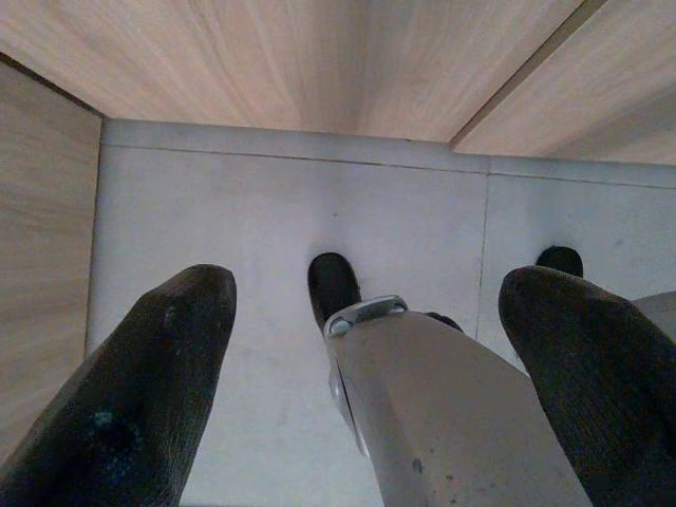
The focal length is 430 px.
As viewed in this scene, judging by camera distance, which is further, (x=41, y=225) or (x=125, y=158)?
(x=125, y=158)

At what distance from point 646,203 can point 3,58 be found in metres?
0.82

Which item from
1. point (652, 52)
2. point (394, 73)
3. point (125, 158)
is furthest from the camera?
point (125, 158)

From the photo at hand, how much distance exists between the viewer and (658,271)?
641 mm

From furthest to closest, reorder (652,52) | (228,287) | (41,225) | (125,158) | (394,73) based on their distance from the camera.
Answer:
1. (125,158)
2. (41,225)
3. (394,73)
4. (652,52)
5. (228,287)

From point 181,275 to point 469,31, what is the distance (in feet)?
1.00

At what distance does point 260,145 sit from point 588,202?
495 millimetres

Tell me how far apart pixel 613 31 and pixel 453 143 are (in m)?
0.32

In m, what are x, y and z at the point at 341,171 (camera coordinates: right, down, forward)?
(0.000, -0.124, 0.631)

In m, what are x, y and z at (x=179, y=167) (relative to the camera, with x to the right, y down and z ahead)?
(-0.238, -0.130, 0.626)

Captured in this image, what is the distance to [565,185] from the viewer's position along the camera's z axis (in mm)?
637

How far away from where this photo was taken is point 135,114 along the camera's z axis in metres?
0.57

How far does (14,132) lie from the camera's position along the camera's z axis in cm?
44.0

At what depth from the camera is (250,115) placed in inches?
21.01

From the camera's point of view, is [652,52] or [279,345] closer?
[652,52]

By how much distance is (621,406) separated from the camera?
0.06 m

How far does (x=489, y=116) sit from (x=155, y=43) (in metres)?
0.33

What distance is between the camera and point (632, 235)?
25.14 inches

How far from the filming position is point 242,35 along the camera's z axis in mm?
336

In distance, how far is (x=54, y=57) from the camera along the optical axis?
0.40 meters

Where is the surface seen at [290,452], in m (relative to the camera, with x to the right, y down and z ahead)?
(-0.076, 0.294, 0.642)

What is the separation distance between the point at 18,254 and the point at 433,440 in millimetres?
514

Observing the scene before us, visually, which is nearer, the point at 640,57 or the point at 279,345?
the point at 640,57
